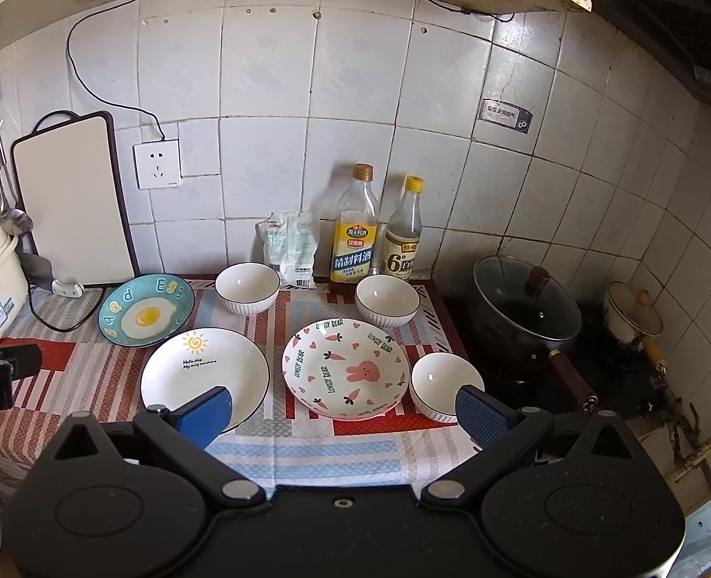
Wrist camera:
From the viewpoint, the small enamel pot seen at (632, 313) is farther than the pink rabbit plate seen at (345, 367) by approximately 5.2 inches.
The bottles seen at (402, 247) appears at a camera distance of 25.2 inches.
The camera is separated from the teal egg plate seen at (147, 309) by 22.7 inches.
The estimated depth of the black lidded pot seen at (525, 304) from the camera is 24.1 inches.
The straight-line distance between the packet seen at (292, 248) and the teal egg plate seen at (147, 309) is 12.2 inches.
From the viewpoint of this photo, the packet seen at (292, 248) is 25.8 inches away.
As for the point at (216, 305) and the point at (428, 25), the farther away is the point at (216, 305).
